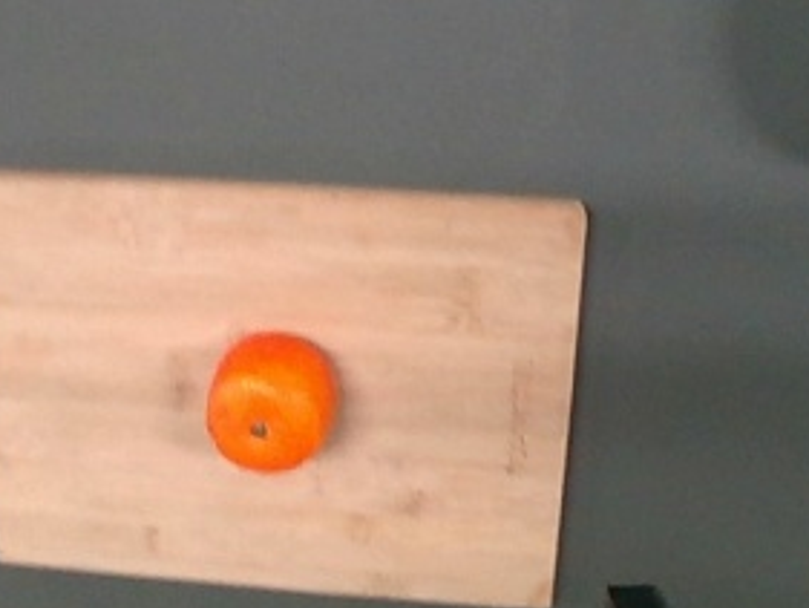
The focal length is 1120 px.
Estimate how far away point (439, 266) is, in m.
0.581
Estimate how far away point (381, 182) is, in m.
0.586
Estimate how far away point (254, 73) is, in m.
0.577
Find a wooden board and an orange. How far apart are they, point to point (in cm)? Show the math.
Wooden board: at (116, 286), depth ≈ 60.6 cm
Orange: at (274, 384), depth ≈ 55.6 cm
Difference in the image plane ≈ 10.1 cm
Depth difference = 60.6 − 55.6 = 5.0 cm
Distance = √(difference in the image plane² + depth difference²) = √(10.1² + 5.0²) = 11.3 cm
